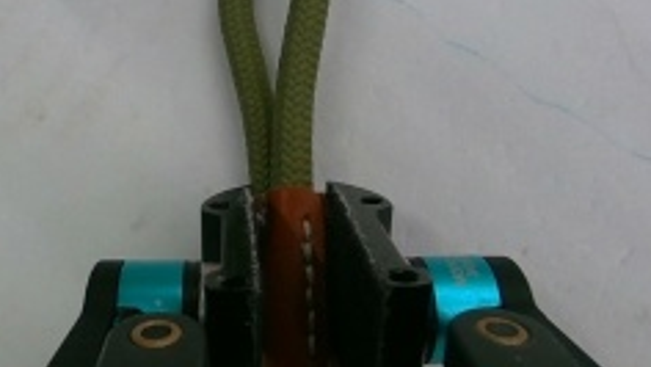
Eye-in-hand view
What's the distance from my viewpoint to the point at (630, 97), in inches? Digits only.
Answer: 5.0
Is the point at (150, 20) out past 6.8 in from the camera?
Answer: No.
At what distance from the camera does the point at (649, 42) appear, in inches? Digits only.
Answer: 5.1
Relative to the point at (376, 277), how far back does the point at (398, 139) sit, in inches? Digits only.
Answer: 1.9
